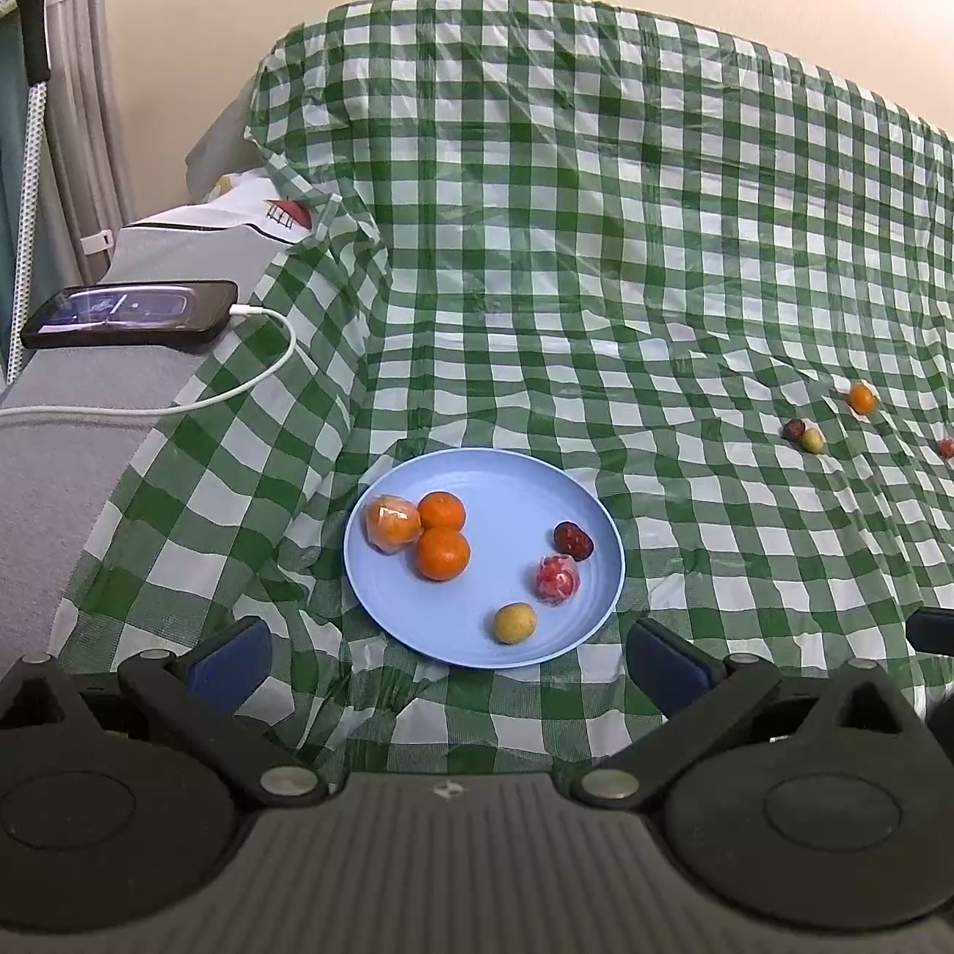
where is the red date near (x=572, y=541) relative to the camera? answer as x, y, z in meters, using x right, y down, z forward. 0.089, 0.038, 0.398
Taking the camera as the origin, where is the smartphone? Express it as x, y, z in meters along x right, y down, z forward. -0.206, -0.122, 0.323
